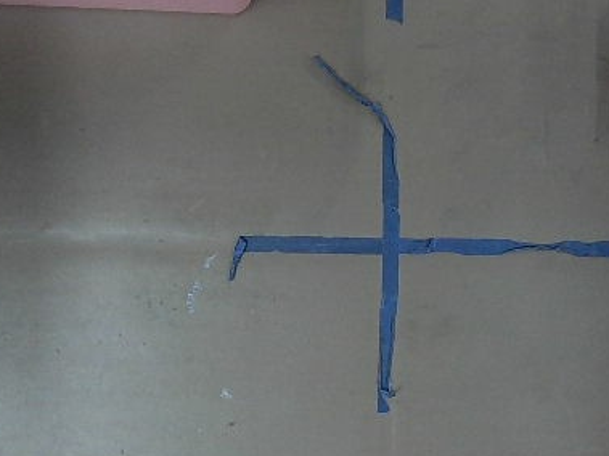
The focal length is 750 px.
How far from the camera would you say pixel x=151, y=399 is (centimeters)?
approximately 45.2cm

Could you tell me how far apart pixel x=151, y=399 and pixel x=465, y=12 really are (centimeters)?
approximately 30.0cm

I'd like the distance from the camera to pixel x=465, y=12. (in centimeters)
approximately 45.0cm

Let me check the distance from pixel x=113, y=280 to pixel x=531, y=220. (in centimeters)
approximately 25.5cm

Give the depth of pixel x=510, y=161 relative to the camera. (in centimeters)
approximately 45.3cm

Tell me the distance between pixel x=510, y=161 and pixel x=388, y=71. (in centimeters)
approximately 9.2cm

Quick one: depth of pixel x=388, y=71 (centimeters)?
approximately 45.0cm

From this vantage point, how far off is pixel x=497, y=230 (centimeters)?
approximately 45.3cm

